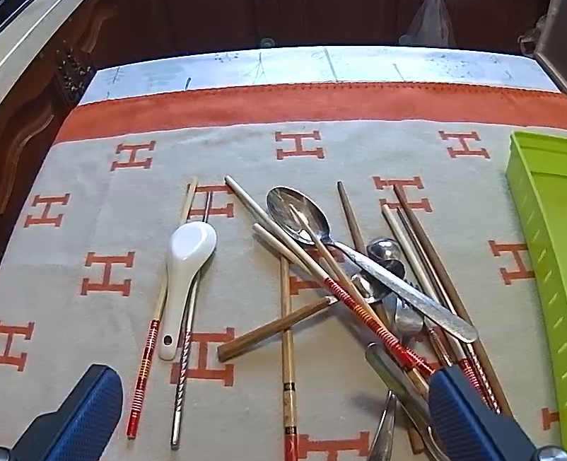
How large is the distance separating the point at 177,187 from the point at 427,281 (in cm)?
24.1

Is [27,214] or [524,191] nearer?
[524,191]

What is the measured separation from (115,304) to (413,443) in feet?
0.805

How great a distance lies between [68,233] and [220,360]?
199mm

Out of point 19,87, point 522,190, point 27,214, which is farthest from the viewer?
point 19,87

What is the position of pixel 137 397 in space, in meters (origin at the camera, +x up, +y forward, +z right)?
(-0.115, 0.276, -0.102)

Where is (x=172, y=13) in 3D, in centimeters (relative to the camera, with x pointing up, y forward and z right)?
(54.1, 96.3, -27.1)

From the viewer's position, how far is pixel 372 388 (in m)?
0.277

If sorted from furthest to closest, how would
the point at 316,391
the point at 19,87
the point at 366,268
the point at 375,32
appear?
the point at 375,32 > the point at 19,87 > the point at 366,268 > the point at 316,391

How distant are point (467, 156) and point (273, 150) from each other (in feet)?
0.651

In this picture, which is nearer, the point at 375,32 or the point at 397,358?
the point at 397,358

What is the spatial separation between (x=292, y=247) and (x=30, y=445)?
275 mm

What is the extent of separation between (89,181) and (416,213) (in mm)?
322

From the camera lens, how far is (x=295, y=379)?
0.933 ft

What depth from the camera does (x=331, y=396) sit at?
0.275m

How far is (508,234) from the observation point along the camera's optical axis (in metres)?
0.351

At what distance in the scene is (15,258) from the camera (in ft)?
1.184

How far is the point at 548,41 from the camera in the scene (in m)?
0.929

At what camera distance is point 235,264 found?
346 millimetres

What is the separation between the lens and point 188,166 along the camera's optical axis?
0.422 metres

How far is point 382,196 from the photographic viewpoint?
1.260 feet

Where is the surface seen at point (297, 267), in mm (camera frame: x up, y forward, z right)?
(-29, 342, 11)

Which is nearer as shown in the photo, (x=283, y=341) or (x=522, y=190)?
(x=283, y=341)
